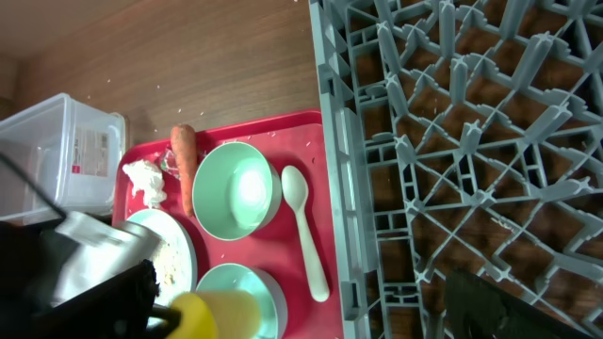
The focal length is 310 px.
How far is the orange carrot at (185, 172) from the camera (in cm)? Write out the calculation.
Actual size ≈ 12.9 cm
Edge pixels: (181, 124), (189, 216)
Apparent size = √((189 - 181)² + (216 - 124)²) = 92 px
Distance from the camera = focal length × actual size / apparent size = 310 × 12.9 / 92 = 43.5 cm
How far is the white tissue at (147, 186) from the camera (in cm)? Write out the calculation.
Actual size ≈ 7.5 cm
Edge pixels: (138, 161), (156, 208)
Apparent size = √((156 - 138)² + (208 - 161)²) = 50 px
Distance from the camera = focal length × actual size / apparent size = 310 × 7.5 / 50 = 46.5 cm
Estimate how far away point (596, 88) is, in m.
0.256
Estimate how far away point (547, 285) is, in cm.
25.3
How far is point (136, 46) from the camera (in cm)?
58.4
